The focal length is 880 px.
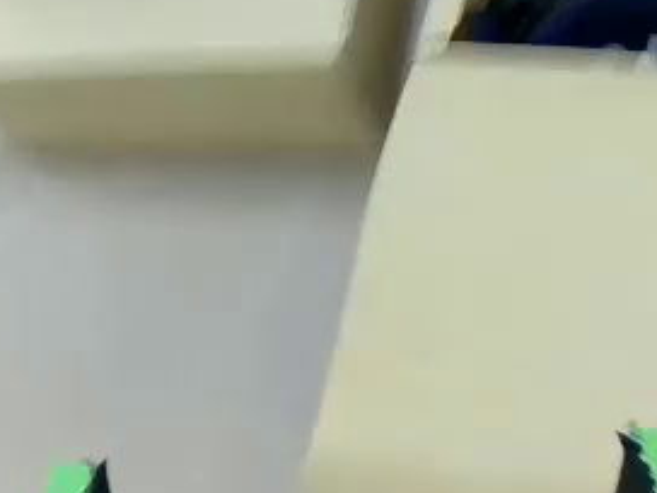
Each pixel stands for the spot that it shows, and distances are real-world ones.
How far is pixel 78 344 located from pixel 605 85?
29.1 cm

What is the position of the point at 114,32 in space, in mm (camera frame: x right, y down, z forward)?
(-104, -104, 410)

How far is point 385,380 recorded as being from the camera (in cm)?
28.2

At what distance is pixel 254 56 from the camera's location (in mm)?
381

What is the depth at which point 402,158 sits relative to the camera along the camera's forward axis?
32.8cm

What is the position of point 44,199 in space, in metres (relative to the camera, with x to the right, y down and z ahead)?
(-0.166, -0.028, 0.494)

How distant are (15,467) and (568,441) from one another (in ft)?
0.98

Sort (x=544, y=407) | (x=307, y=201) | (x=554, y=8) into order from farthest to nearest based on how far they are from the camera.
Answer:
(x=307, y=201) > (x=554, y=8) > (x=544, y=407)

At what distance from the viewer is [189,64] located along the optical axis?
1.285ft

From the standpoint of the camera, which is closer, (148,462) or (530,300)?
(530,300)

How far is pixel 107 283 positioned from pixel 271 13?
17.0 cm

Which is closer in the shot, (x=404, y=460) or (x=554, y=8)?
(x=404, y=460)

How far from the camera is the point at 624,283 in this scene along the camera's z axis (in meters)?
0.27

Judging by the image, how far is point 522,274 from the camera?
28.7 cm

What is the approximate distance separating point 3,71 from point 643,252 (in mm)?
325

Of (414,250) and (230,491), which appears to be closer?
(414,250)

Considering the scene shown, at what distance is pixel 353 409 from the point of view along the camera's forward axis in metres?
0.28

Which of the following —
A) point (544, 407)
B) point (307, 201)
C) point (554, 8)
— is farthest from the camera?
point (307, 201)

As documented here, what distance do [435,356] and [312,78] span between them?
6.18 inches

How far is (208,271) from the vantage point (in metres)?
0.44

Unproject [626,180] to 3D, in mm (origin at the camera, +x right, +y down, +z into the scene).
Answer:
(105, -23, 295)

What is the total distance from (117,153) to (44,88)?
2.78 inches

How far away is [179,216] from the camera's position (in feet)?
1.51
